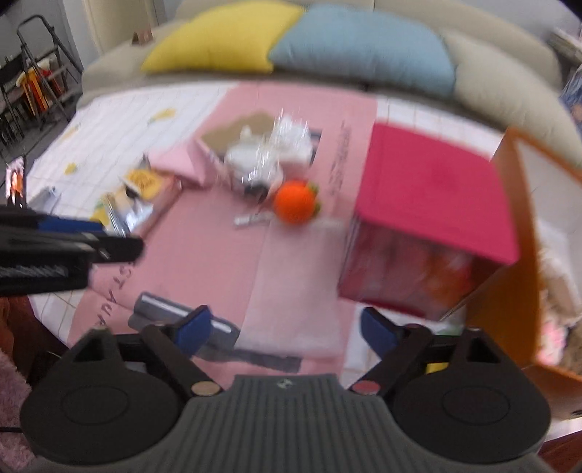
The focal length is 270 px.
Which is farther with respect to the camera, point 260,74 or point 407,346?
point 260,74

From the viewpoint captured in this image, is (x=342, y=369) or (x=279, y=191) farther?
(x=279, y=191)

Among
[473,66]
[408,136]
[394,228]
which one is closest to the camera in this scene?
[394,228]

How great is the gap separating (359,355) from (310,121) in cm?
34.7

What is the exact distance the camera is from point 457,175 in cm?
16.8

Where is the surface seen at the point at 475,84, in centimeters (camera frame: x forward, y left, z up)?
(38.5, -38.6, 32.7)

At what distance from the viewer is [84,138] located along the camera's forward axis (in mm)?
459

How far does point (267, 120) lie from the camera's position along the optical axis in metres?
0.36

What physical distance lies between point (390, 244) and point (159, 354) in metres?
0.14

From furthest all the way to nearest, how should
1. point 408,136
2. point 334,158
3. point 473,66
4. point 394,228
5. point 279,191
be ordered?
point 473,66
point 334,158
point 279,191
point 408,136
point 394,228

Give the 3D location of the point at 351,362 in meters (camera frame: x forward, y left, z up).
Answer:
(0.210, -0.055, -0.099)

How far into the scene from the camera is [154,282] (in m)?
0.26

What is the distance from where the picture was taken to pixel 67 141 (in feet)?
1.54

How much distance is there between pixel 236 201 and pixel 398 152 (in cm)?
19.6

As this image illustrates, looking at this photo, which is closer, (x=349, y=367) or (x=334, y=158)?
(x=349, y=367)

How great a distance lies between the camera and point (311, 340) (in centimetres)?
22.2

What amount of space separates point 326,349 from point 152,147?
40.3cm

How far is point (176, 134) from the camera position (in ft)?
1.35

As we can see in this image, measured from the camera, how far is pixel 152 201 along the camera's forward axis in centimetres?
28.2

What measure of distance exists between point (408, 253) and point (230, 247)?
0.587 feet

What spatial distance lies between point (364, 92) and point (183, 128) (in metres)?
0.40

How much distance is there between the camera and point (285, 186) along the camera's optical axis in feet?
0.90

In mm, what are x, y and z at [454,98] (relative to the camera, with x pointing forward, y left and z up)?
(441, -359, 312)
